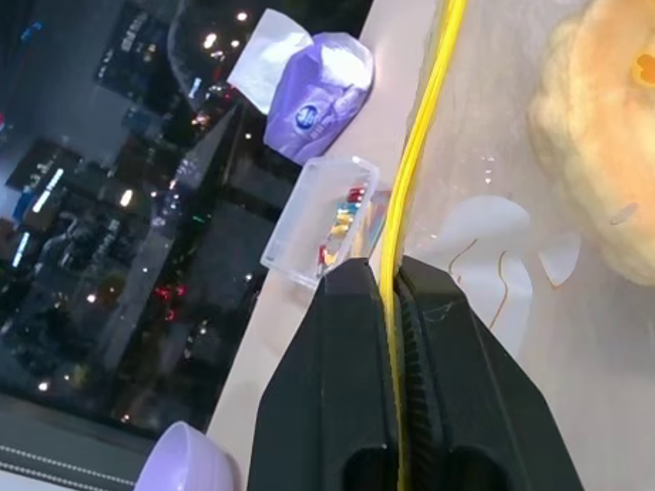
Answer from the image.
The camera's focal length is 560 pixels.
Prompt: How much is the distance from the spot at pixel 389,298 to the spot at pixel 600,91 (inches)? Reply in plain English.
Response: Just about 3.8 in.

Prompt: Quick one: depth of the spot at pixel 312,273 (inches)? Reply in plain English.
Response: Depth: 17.6 in.

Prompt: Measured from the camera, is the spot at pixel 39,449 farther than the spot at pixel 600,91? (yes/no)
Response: yes

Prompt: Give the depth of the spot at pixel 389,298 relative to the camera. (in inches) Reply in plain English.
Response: About 3.2 in.

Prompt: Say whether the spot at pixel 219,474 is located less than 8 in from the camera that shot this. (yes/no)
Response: no

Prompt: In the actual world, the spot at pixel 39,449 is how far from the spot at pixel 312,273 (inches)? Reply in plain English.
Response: It comes to 15.9 in.

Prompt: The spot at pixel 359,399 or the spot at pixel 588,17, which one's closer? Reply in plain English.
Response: The spot at pixel 359,399 is closer.

